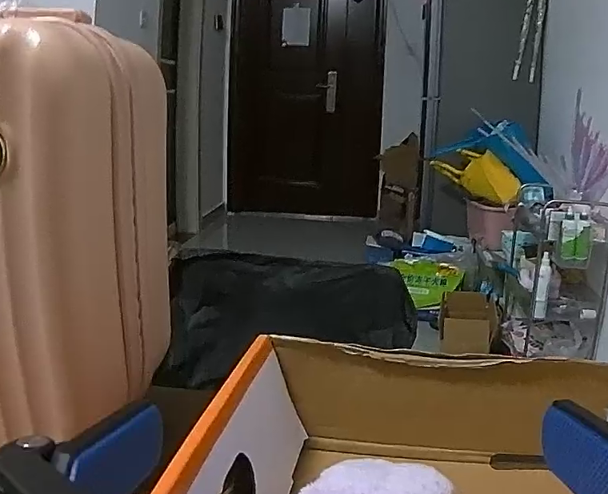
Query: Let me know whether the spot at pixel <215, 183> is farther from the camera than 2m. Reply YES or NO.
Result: YES.
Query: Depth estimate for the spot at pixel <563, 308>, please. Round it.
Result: 1.8m.
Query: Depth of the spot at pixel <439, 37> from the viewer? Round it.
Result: 2.6m.
